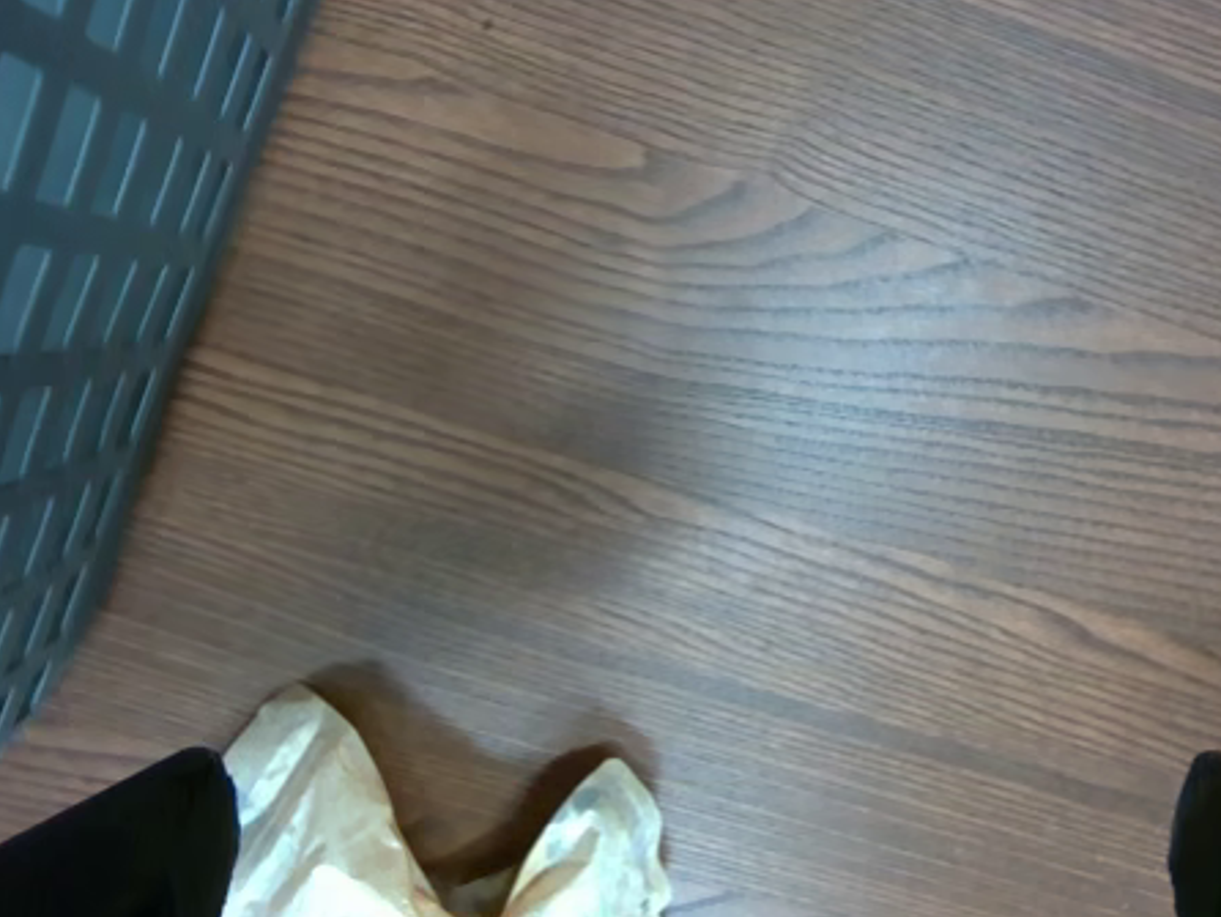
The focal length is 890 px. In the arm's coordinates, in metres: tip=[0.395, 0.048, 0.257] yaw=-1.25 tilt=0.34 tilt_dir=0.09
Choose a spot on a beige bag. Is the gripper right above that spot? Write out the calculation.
Beige bag: at (332, 907)
Where the gripper would land: (640, 490)
Error right in the picture ≈ -0.110 m
Error up in the picture ≈ -0.141 m
Picture right, in the arm's axes = (cos(yaw), sin(yaw)) = (cos(-1.25), sin(-1.25)) = (0.315, -0.949)
Picture up, in the arm's axes = (-sin(yaw), cos(yaw)) = (0.949, 0.315)
Move = error right × picture right + error up × picture up = -0.110 × (0.315, -0.949) + (-0.141) × (0.949, 0.315) = (-0.168, 0.060) m
New position = tip + move = (0.395, 0.048) + (-0.168, 0.060) = (0.227, 0.108) m
Distance to move = √((-0.168)² + 0.060²) = 0.178 m
Lined up (within 0.02 m)? 0.178 ≥ 0.02, so no
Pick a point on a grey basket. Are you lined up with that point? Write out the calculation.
Grey basket: at (39, 119)
Where the gripper would land: (640, 490)
Error right in the picture ≈ -0.128 m
Error up in the picture ≈ 0.099 m
Picture right, in the arm's axes = (cos(yaw), sin(yaw)) = (cos(-1.25), sin(-1.25)) = (0.315, -0.949)
Picture up, in the arm's axes = (-sin(yaw), cos(yaw)) = (0.949, 0.315)
Move = error right × picture right + error up × picture up = -0.128 × (0.315, -0.949) + 0.099 × (0.949, 0.315) = (0.054, 0.153) m
New position = tip + move = (0.395, 0.048) + (0.054, 0.153) = (0.449, 0.201) m
Distance to move = √(0.054² + 0.153²) = 0.162 m
Lined up (within 0.02 m)? 0.162 ≥ 0.02, so no
